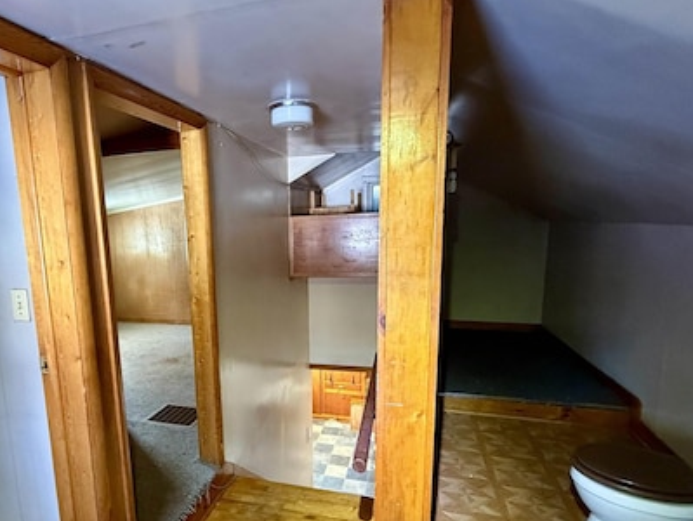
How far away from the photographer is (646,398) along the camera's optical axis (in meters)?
2.98

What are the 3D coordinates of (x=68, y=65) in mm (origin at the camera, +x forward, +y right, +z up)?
(1338, -898, 624)

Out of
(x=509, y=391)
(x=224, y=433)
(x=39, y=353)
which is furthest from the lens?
(x=509, y=391)

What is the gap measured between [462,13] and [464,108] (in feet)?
3.32

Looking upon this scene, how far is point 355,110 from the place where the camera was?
7.73 ft

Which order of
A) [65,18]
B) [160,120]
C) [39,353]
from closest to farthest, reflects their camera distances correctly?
1. [65,18]
2. [39,353]
3. [160,120]

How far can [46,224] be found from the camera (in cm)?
130

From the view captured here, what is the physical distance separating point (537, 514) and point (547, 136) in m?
1.75

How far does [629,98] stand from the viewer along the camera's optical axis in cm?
151

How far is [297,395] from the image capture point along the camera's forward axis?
13.7ft

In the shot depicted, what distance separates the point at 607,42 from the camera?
1.22 metres

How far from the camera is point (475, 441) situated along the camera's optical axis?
286 centimetres

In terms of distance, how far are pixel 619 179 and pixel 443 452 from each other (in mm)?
1686

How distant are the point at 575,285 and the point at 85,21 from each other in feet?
13.8

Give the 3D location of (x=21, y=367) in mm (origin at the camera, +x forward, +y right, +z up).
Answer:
(1403, -1195, -389)

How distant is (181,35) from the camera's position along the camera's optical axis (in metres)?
1.29

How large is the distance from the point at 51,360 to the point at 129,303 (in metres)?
5.80

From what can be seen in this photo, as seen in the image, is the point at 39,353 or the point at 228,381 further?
the point at 228,381

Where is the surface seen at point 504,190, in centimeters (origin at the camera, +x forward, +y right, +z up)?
(466, 141, 63)

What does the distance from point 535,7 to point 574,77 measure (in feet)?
1.34

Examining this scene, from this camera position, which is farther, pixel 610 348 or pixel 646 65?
pixel 610 348

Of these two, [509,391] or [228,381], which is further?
[509,391]

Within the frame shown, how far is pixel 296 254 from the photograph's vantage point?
160 inches
